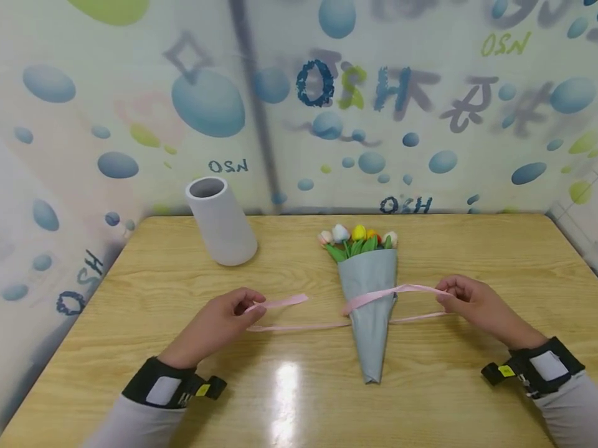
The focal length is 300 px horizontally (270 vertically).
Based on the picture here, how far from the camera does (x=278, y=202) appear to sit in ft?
2.353

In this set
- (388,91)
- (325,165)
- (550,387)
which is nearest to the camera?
(550,387)

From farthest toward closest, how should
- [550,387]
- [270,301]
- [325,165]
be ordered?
[325,165], [270,301], [550,387]

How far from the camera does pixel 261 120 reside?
0.553 m

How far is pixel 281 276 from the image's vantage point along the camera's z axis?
601 millimetres

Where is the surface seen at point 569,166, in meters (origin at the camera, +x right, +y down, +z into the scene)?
(0.567, -0.135, 0.553)

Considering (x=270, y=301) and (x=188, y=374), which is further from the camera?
(x=270, y=301)

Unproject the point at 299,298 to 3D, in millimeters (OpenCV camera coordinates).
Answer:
(3, 156, 563)

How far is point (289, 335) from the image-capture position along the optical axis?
508 mm

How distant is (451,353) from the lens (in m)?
0.458

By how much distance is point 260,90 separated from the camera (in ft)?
1.676

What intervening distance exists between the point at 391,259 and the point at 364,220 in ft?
0.593

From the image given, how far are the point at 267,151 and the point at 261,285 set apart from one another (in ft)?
0.971

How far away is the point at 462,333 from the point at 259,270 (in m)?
0.400

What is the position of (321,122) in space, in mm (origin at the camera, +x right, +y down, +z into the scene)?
(45, -218, 571)

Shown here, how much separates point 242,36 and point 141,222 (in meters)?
0.513

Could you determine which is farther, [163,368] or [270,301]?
[270,301]

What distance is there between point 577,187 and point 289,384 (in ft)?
2.422

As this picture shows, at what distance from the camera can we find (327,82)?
515 millimetres

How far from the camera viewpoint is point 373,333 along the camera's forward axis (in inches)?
18.50

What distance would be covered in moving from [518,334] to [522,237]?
33.6 centimetres

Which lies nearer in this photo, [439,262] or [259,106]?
[259,106]

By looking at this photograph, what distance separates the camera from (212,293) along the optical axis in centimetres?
58.0
